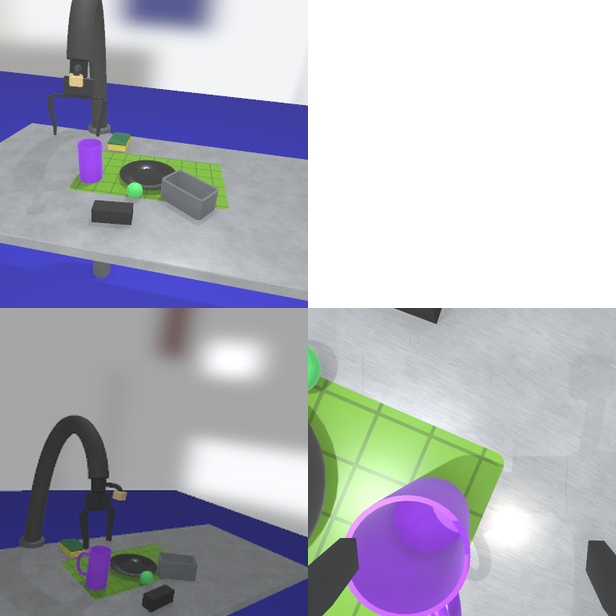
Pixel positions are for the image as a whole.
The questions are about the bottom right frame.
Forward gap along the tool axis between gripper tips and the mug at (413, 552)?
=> The mug at (413, 552): 11.2 centimetres.
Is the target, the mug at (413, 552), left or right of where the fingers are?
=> I'd say left.
